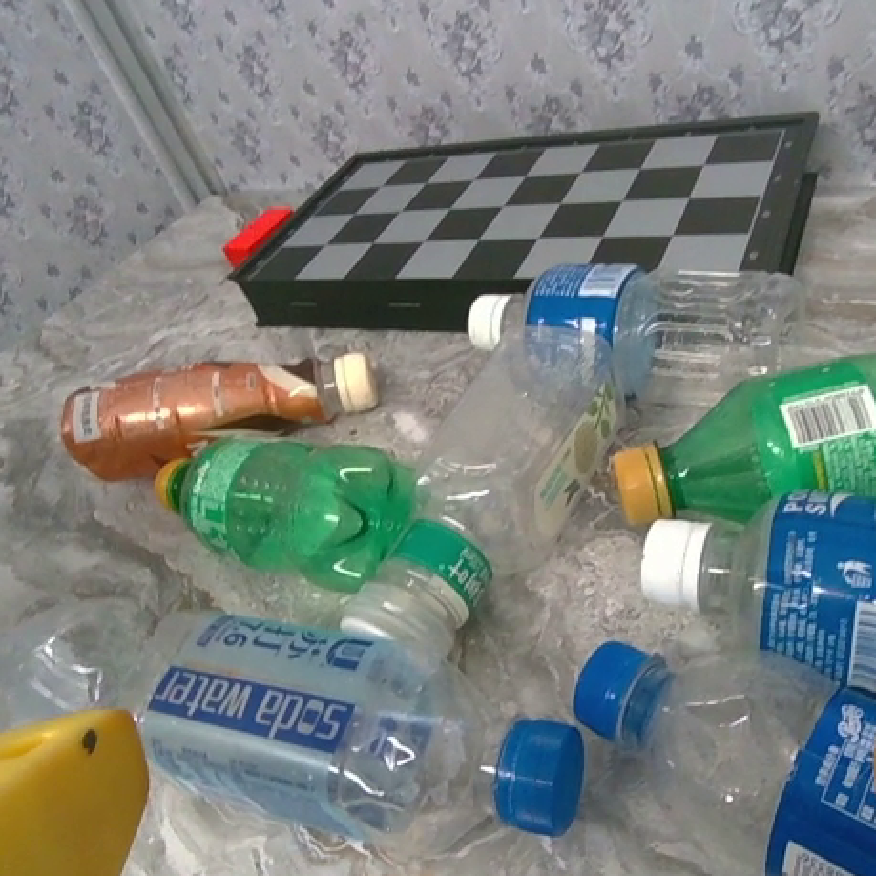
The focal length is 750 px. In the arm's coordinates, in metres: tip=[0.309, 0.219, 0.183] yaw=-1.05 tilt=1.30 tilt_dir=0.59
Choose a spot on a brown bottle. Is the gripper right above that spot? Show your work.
Brown bottle: at (195, 411)
Spot straight below the gripper: below the image
Gap right in the image ≈ -0.195 m
Gap up in the image ≈ 0.265 m
Image right, in the arm's axes = (cos(yaw), sin(yaw)) = (cos(-1.05), sin(-1.05)) = (0.498, -0.867)
Image up, in the arm's axes = (-sin(yaw), cos(yaw)) = (0.867, 0.498)
Move = gap right * image right + gap up * image up = -0.195 * (0.498, -0.867) + 0.265 * (0.867, 0.498) = (0.133, 0.301) m
Goal = tip + move = (0.309, 0.219) + (0.133, 0.301) = (0.442, 0.520) m
Distance to move = sqrt(0.133^2 + 0.301^2) = 0.329 m
Lined up (within 0.02 m)? 0.329 >= 0.02, so no
